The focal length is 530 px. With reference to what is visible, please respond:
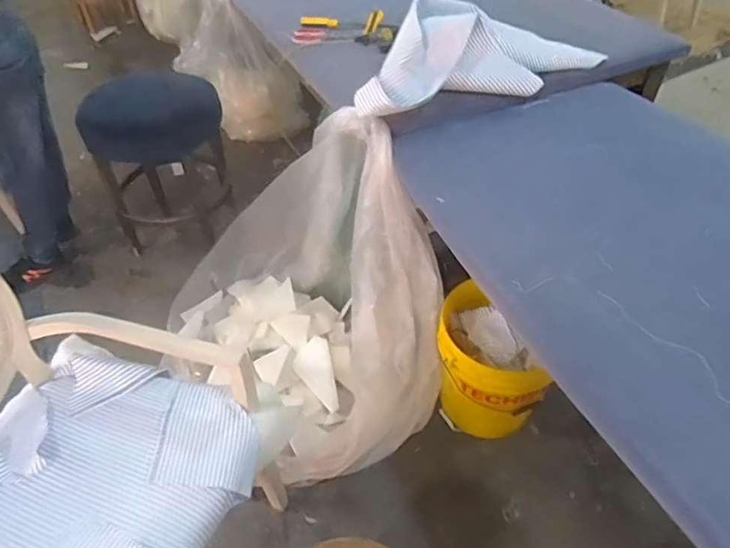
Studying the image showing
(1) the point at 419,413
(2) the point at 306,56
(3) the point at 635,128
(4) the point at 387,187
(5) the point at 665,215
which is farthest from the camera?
(2) the point at 306,56

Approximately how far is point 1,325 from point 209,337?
725mm

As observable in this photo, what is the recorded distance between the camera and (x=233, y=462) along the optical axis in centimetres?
100.0

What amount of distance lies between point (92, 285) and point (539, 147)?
1.653m

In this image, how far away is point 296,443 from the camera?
144.8cm

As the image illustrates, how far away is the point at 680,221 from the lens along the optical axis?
0.926 metres

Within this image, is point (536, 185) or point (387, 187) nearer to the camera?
point (536, 185)

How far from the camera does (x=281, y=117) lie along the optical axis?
8.107ft

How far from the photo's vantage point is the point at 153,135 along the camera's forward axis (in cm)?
191.9

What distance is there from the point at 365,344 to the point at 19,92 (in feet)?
4.168

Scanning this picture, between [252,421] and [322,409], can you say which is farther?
[322,409]

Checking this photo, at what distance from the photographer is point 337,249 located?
1671mm

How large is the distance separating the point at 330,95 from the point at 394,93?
561 mm

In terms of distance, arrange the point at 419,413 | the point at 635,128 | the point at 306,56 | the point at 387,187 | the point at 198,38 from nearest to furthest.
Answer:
the point at 635,128 < the point at 387,187 < the point at 419,413 < the point at 306,56 < the point at 198,38

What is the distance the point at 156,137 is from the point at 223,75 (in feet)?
1.817

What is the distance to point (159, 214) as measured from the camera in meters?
2.169

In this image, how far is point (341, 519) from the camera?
1.386m

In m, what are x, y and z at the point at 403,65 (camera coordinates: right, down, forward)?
(0.085, -0.465, 1.183)

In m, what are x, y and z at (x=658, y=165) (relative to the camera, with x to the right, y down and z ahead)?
(0.535, -0.199, 0.977)

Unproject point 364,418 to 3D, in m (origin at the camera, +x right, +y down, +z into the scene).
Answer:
(-0.002, 0.385, 1.432)

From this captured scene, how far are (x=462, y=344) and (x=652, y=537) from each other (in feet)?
2.035

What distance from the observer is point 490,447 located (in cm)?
145.1

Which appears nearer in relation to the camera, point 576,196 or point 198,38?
point 576,196
